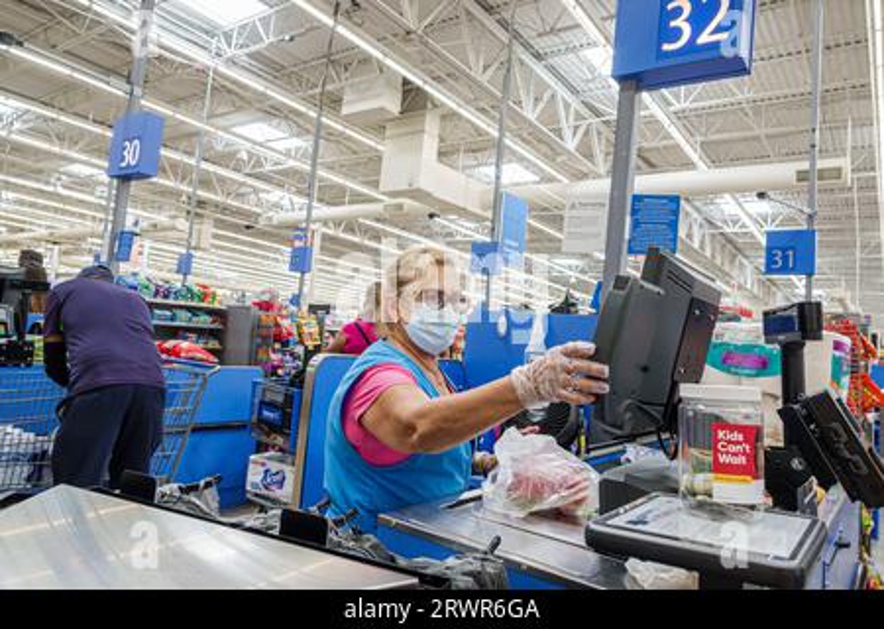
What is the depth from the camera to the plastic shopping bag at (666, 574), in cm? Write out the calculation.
Edge pixels: (625, 572), (699, 579)
True span across the line of sight: about 11.6 cm
Apparent span = sqrt((699 - 625)^2 + (579 - 572)^2) = 74 px
Focal length: about 610 px
Depth = focal length * true span / apparent span = 610 * 11.6 / 74 = 95.6 cm
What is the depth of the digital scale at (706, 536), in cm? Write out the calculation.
Edge pixels: (585, 526), (816, 560)
True span across the line of sight: about 36.5 cm
Apparent span = sqrt((816 - 585)^2 + (560 - 526)^2) = 233 px
Depth = focal length * true span / apparent span = 610 * 36.5 / 233 = 95.6 cm
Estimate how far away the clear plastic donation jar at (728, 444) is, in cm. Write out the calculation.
Edge pixels: (722, 385), (722, 503)
True span across the line of sight: about 21.7 cm
Apparent span = 503 - 385 = 118 px
Depth = focal length * true span / apparent span = 610 * 21.7 / 118 = 112.2 cm
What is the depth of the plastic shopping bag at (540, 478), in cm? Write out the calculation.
Edge pixels: (483, 483), (598, 482)
True span across the line of sight: about 27.7 cm
Apparent span = sqrt((598 - 483)^2 + (483 - 482)^2) = 115 px
Depth = focal length * true span / apparent span = 610 * 27.7 / 115 = 146.9 cm
